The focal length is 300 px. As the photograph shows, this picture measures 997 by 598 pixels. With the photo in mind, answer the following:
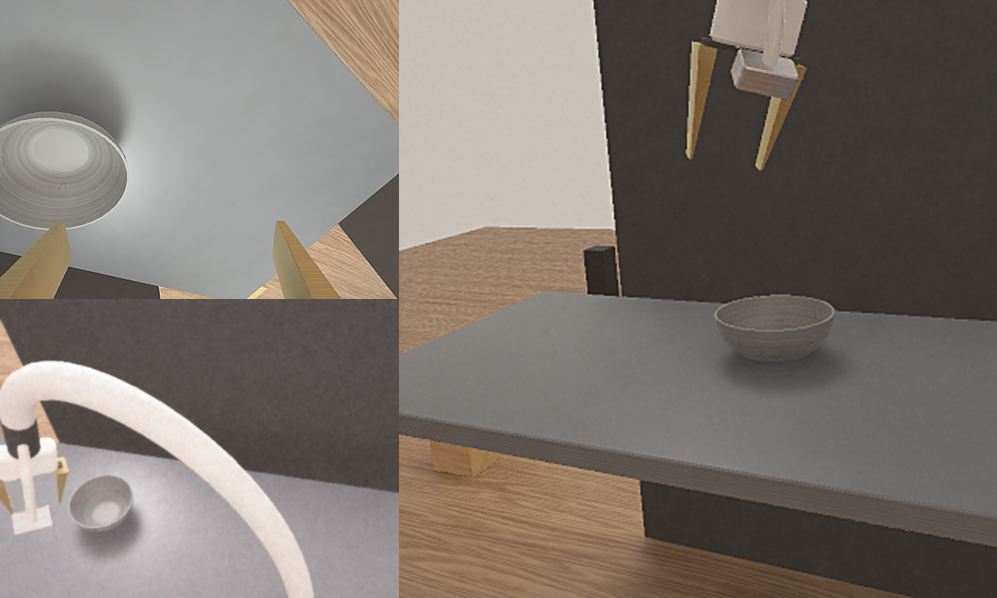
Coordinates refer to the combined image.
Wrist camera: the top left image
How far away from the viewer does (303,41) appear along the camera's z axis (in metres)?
0.38

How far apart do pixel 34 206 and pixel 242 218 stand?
0.33 metres

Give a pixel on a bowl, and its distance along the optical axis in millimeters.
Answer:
(59, 170), 395 millimeters

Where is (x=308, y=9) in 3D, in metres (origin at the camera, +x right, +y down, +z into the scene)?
(0.408, -0.521, 1.135)

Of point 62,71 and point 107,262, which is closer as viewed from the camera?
point 62,71

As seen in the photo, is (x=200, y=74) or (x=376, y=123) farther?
(x=376, y=123)

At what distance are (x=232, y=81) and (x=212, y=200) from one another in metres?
0.21

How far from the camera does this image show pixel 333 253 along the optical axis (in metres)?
2.23

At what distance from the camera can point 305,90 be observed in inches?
16.61

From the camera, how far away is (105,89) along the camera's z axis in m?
0.35

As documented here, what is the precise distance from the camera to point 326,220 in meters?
0.62

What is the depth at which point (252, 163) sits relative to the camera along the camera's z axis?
0.48 metres

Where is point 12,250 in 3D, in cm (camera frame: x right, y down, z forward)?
(-28.1, 15.2, 45.9)

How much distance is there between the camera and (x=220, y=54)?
1.187ft

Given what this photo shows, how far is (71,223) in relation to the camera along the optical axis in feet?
1.26

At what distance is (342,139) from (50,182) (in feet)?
1.45

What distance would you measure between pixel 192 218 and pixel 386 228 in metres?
1.10

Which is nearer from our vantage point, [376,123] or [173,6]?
[173,6]
